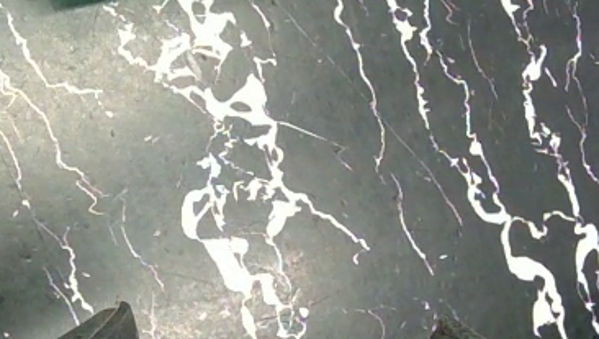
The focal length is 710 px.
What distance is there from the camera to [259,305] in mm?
307

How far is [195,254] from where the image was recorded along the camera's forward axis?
11.67 inches

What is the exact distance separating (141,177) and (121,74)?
0.042m

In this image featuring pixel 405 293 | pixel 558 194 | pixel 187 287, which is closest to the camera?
pixel 187 287

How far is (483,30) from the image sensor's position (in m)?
0.368

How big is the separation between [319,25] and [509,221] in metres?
0.142

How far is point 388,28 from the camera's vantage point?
34.3 centimetres

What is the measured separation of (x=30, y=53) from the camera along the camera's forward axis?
0.274m

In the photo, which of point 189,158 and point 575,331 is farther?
point 575,331

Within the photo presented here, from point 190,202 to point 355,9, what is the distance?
0.393 ft

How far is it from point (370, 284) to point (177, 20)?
146 mm

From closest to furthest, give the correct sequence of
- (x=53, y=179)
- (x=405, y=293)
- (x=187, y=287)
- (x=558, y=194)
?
(x=53, y=179)
(x=187, y=287)
(x=405, y=293)
(x=558, y=194)

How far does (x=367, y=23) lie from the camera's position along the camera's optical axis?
33.8cm

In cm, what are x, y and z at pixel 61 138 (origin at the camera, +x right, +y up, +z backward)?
(-9.3, 1.2, -27.6)

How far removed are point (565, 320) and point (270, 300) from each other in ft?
0.577

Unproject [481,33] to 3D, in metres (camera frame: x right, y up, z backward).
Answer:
(0.092, 0.068, -0.367)

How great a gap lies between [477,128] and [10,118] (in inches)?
8.67

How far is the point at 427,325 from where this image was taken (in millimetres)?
344

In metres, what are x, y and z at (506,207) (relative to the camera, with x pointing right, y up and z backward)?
(0.107, -0.020, -0.369)

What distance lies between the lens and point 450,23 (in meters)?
0.359

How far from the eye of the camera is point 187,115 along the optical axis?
299mm

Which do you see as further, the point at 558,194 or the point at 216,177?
the point at 558,194

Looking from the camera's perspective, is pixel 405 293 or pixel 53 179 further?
pixel 405 293
